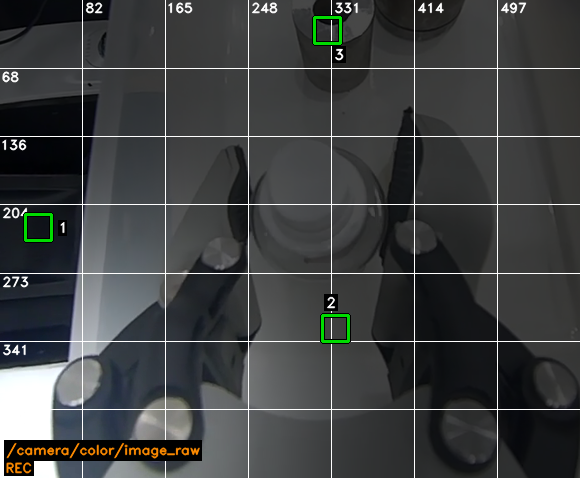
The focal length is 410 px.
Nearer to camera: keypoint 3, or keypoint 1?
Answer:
keypoint 3
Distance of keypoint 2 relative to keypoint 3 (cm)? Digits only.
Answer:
14.0
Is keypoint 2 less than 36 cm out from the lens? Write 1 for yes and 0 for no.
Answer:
1
